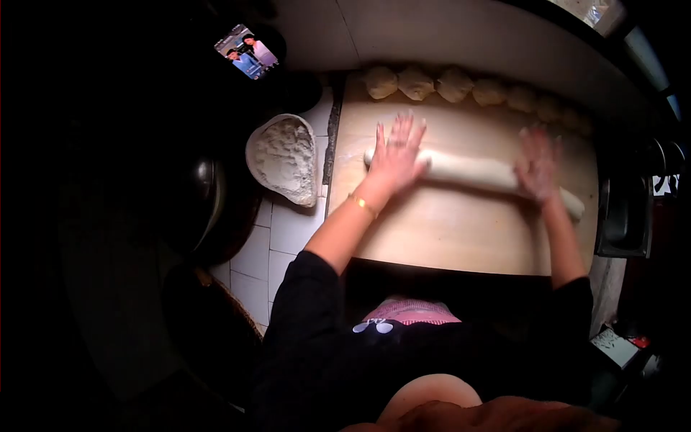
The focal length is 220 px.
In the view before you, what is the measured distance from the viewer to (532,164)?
331mm

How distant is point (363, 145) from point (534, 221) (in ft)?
1.477

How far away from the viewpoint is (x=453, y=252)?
1.514 feet

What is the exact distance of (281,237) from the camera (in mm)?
546

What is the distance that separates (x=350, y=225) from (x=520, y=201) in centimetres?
38.6

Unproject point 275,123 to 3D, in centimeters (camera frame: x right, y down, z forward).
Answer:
(-18.5, -20.5, 44.4)

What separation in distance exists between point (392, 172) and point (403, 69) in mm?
283

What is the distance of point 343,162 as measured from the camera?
50.8cm

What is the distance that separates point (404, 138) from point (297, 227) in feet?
1.070

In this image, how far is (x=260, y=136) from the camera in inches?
18.01

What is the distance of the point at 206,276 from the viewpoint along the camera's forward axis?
1.818ft

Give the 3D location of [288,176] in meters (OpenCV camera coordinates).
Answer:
(-0.156, -0.087, 0.482)

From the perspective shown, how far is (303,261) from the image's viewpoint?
1.144 feet

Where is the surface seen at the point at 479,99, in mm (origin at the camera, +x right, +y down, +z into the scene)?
(293, -279, 420)

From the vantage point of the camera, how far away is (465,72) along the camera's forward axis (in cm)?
40.4

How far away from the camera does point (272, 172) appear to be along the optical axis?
0.474m
